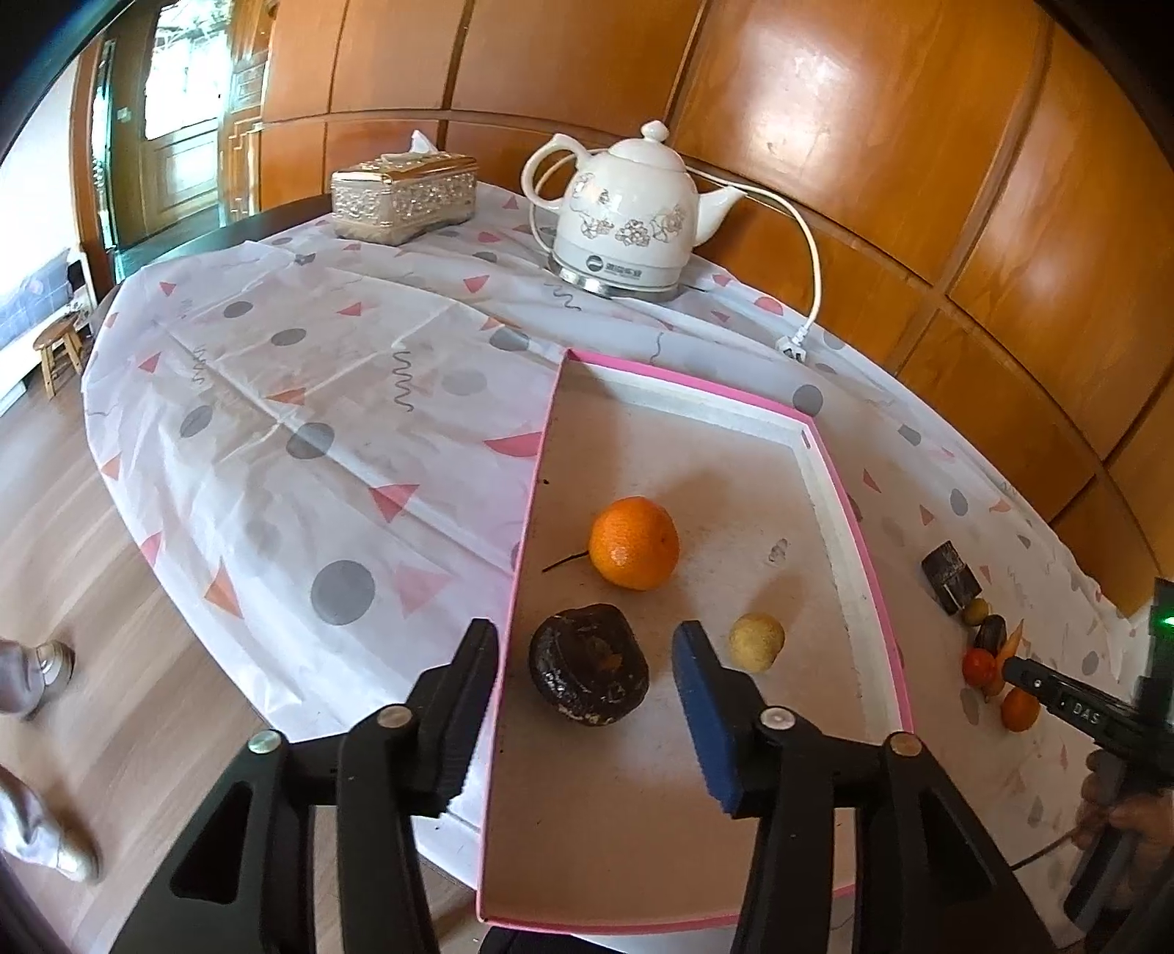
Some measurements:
Question: Calculate the distance from the small yellow fruit at [756, 637] to the dark brown fruit at [588, 667]. A rough figure will do. Reply in plain English.
Answer: I get 76 millimetres.

Question: Calculate the distance from the white teapot-style kettle at [633, 216] to the gold tissue box at [397, 197]. A rough figure will do. Reply in plain English.
Answer: I get 264 millimetres.

Question: Grasp planning: width of the orange at [633, 548]? A rough figure will do. Reply in plain English.
Answer: Close to 39 millimetres.

